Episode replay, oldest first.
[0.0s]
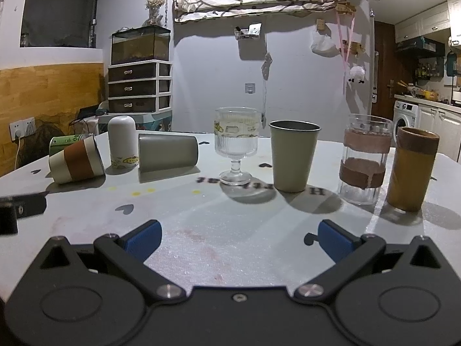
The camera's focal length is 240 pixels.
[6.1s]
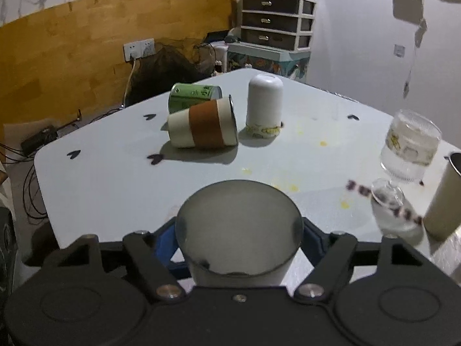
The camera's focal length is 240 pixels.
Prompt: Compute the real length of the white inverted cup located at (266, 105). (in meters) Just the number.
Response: 0.109

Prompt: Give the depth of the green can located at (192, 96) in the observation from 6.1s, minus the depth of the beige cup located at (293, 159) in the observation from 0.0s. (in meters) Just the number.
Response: 0.055

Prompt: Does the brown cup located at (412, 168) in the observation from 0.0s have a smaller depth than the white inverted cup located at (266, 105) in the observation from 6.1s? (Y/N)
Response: Y

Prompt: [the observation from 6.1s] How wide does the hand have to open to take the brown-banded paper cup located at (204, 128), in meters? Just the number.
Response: 0.070

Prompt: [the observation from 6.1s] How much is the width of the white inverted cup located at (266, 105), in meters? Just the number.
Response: 0.059

